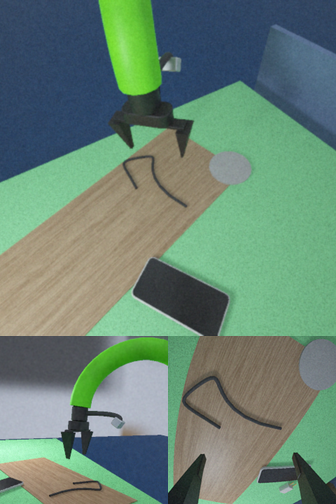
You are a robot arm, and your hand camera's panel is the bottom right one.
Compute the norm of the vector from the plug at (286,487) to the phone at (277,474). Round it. About 0.09 m apart.
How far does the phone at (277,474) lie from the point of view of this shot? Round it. Somewhere near 0.34 m.
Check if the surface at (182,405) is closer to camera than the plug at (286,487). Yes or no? yes
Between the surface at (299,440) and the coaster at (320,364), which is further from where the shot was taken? The surface at (299,440) lies farther out.
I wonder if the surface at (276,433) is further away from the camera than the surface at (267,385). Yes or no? yes
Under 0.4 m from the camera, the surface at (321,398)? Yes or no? yes
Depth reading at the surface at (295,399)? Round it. 0.23 m.
